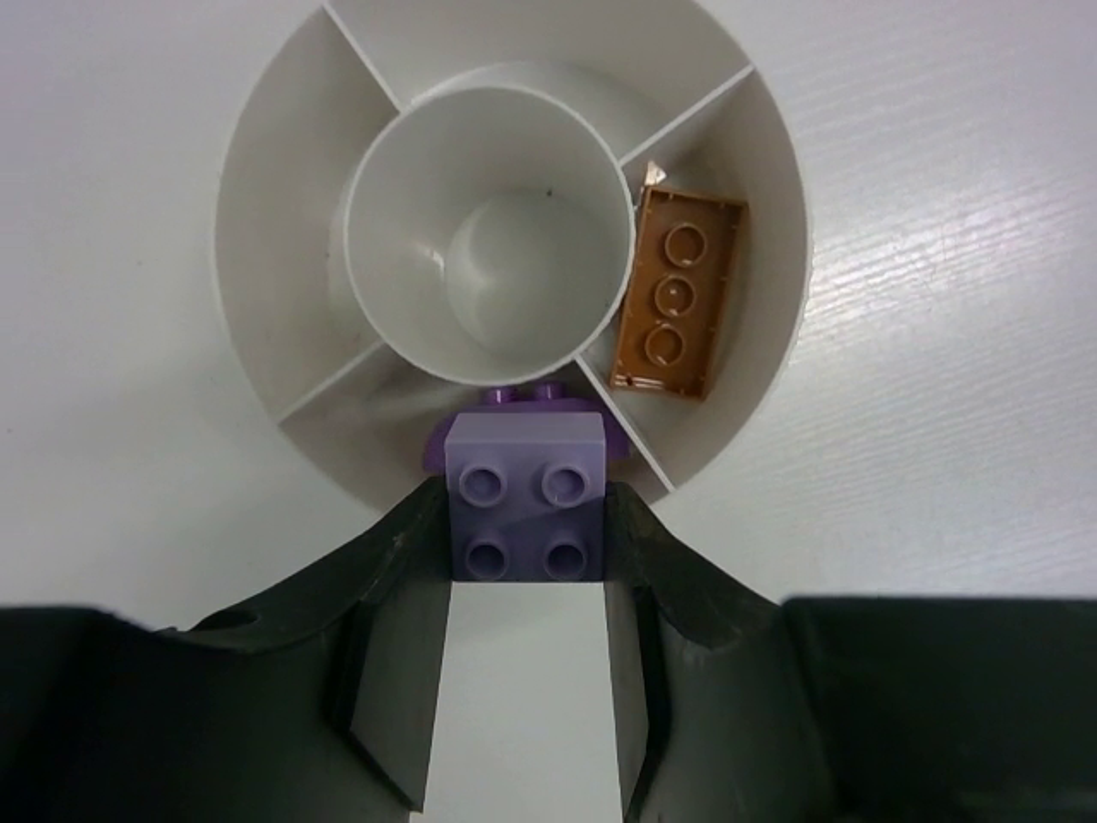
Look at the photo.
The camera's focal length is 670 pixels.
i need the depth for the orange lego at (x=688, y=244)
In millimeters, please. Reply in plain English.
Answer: In camera coordinates, the orange lego at (x=688, y=244) has a depth of 206 mm.
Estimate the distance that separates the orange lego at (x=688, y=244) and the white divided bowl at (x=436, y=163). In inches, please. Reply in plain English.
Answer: As the crow flies, the orange lego at (x=688, y=244) to the white divided bowl at (x=436, y=163) is 3.2 in.
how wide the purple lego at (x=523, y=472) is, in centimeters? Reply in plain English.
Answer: Width-wise, the purple lego at (x=523, y=472) comes in at 3.1 cm.
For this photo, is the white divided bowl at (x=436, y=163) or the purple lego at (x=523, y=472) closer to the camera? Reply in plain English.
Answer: Comparing the white divided bowl at (x=436, y=163) with the purple lego at (x=523, y=472), the nearer to the camera is the purple lego.
